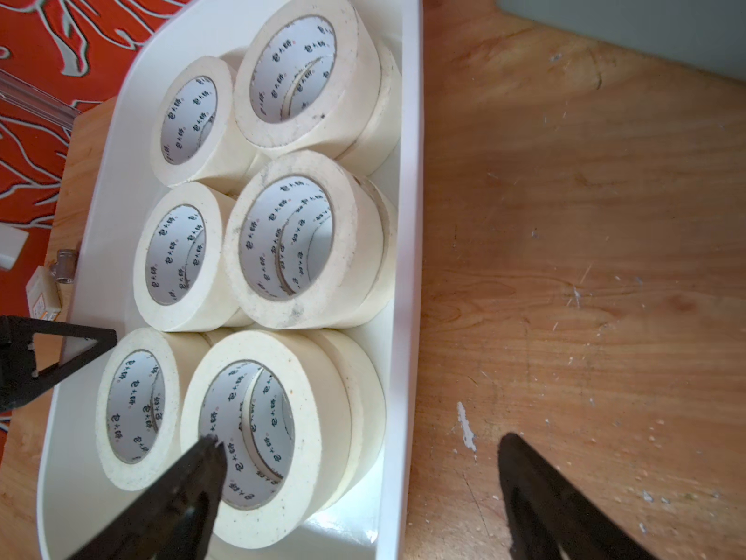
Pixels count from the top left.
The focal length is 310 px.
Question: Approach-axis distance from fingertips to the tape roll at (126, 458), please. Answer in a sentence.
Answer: Looking down the gripper's axis, the fingertips are behind the tape roll at (126, 458) by 10.4 cm.

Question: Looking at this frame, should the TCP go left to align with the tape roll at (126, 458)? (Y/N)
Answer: Y

